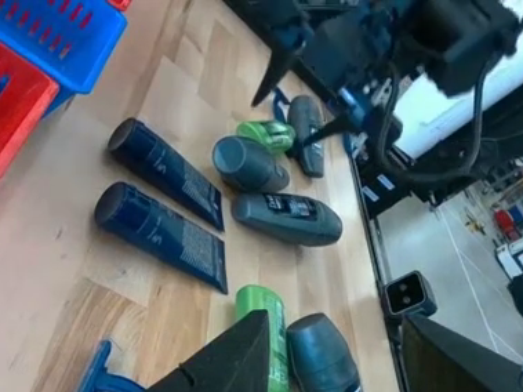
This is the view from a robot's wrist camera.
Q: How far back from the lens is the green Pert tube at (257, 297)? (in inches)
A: 11.3 in.
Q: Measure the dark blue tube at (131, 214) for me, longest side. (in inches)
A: 3.2 in.
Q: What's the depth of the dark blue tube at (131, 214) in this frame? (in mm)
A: 241 mm.
